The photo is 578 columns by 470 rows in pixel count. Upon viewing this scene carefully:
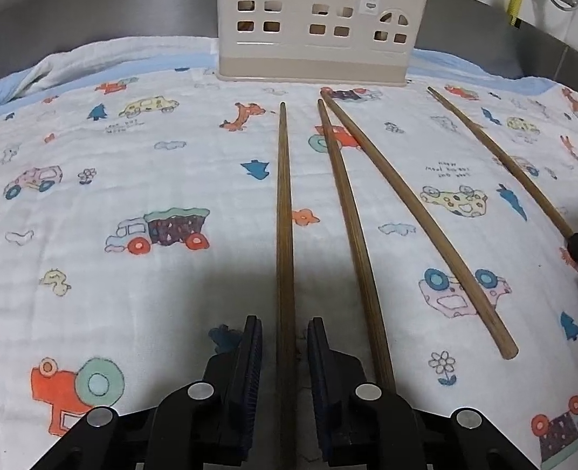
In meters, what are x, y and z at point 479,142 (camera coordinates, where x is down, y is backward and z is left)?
(-0.082, -0.249, -0.167)

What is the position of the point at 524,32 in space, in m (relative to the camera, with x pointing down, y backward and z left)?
(-0.350, -0.381, -0.403)

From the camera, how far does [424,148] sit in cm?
22.6

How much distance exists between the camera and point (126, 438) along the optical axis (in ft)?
0.198

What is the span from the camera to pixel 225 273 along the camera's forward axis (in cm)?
14.4

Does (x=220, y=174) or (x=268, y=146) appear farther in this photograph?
(x=268, y=146)

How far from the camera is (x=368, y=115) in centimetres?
25.1

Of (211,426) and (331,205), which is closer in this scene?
(211,426)

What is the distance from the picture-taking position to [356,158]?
20.9cm

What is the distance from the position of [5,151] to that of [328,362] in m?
0.295

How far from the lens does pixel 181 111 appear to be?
23.5cm

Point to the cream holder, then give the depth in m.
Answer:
(315,11), 0.237 m

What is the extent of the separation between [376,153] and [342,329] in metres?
0.127

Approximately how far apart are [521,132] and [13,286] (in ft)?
1.465

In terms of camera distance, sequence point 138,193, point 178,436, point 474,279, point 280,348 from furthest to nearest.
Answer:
1. point 138,193
2. point 474,279
3. point 280,348
4. point 178,436

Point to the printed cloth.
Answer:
[11, 230]

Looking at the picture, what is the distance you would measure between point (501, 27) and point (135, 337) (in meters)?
0.609

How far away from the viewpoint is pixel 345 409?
0.242 feet

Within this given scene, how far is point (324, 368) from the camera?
88mm
